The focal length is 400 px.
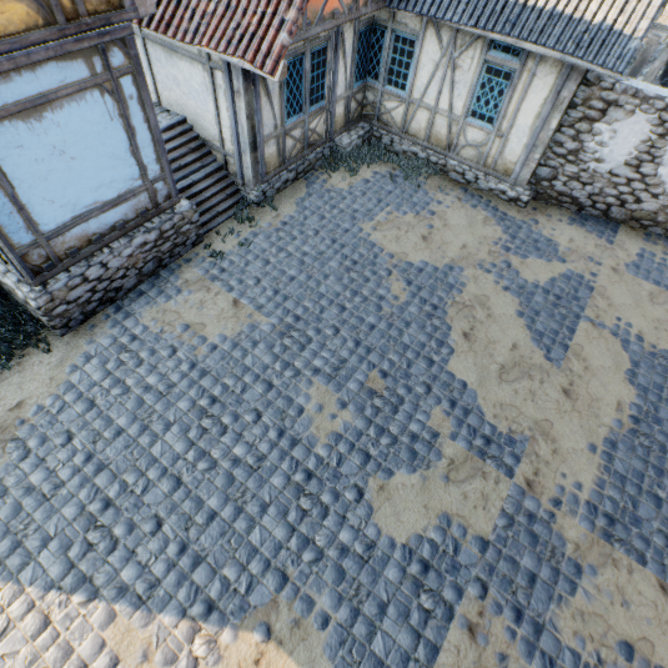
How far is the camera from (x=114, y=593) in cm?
510

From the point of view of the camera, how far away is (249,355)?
7.21 metres

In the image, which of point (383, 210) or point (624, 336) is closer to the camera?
point (624, 336)

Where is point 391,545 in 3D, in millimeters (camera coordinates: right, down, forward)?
(803, 2922, 5623)

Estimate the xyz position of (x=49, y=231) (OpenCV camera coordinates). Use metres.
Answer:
(-4.44, -1.60, 6.23)

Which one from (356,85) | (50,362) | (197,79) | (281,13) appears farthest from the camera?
(356,85)

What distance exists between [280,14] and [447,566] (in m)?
8.63

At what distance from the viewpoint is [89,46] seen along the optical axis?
17.3 ft

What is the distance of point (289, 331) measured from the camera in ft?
24.9

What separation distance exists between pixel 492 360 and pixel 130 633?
677cm

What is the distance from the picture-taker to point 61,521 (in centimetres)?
551

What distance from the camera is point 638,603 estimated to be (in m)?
5.42

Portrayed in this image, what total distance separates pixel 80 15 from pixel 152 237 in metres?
3.40

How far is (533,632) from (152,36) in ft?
39.2

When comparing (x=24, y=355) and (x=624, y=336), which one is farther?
(x=624, y=336)

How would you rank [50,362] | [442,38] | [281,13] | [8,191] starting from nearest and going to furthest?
1. [8,191]
2. [281,13]
3. [50,362]
4. [442,38]

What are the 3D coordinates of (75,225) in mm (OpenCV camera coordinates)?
(-4193, -1773, 6483)

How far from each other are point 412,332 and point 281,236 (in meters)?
3.74

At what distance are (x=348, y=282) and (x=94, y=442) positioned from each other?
5.31 meters

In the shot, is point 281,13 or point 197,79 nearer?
point 281,13

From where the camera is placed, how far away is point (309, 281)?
8.34 m

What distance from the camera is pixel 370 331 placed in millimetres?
7710

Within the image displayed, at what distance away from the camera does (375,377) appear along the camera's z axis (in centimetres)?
713
